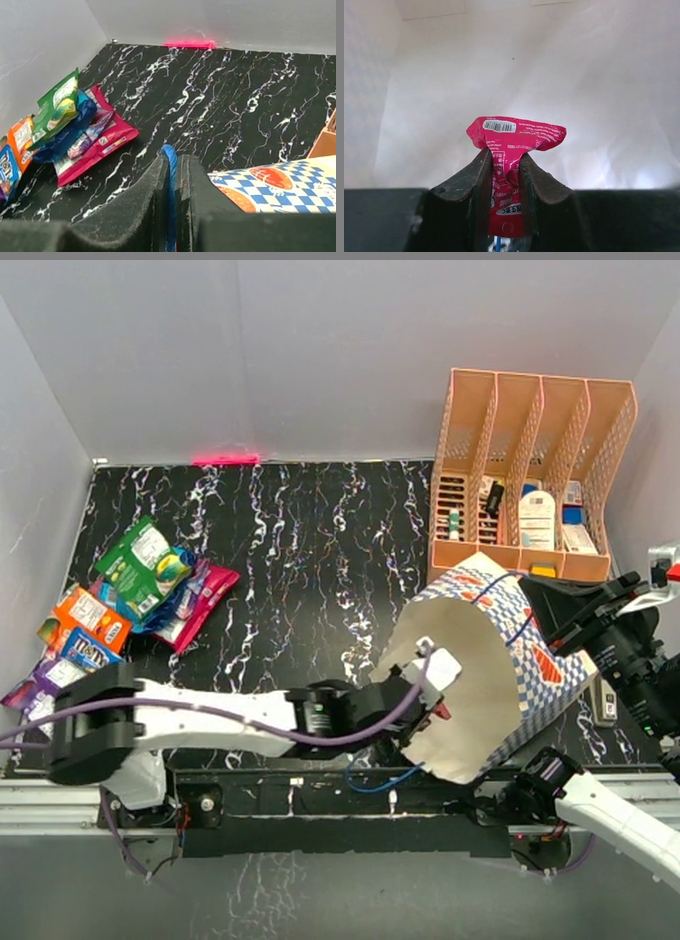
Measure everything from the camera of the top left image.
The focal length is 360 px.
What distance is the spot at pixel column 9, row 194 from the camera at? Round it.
77 centimetres
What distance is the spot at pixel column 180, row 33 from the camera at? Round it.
98 centimetres
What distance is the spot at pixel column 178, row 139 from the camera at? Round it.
74 centimetres
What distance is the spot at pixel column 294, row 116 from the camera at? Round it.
67 centimetres
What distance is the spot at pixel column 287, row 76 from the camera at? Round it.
75 centimetres
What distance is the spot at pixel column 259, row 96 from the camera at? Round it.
74 centimetres
